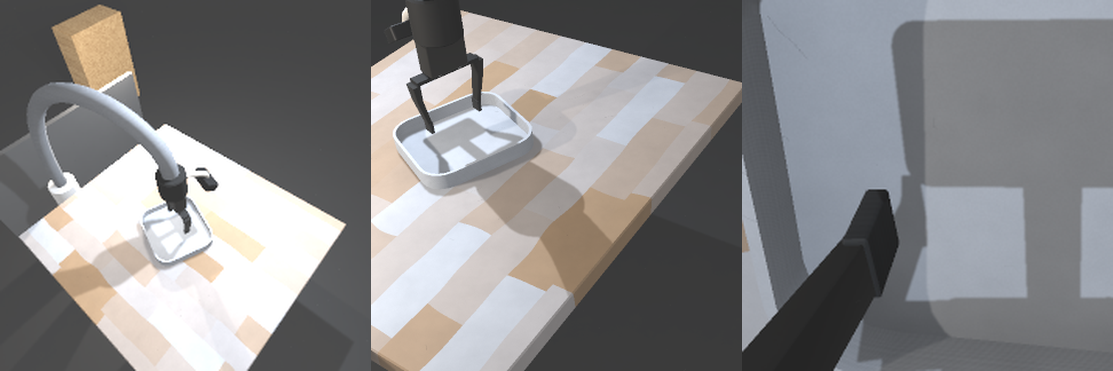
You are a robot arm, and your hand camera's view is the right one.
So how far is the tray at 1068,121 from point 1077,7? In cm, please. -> approx 3.5 cm
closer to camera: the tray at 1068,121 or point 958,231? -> The tray at 1068,121 is closer to the camera.
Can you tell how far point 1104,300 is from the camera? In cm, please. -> Depth: 19.7 cm.
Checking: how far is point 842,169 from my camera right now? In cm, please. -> It's about 18.6 cm away.
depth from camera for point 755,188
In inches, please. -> Depth: 6.7 in.
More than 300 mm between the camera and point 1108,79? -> No
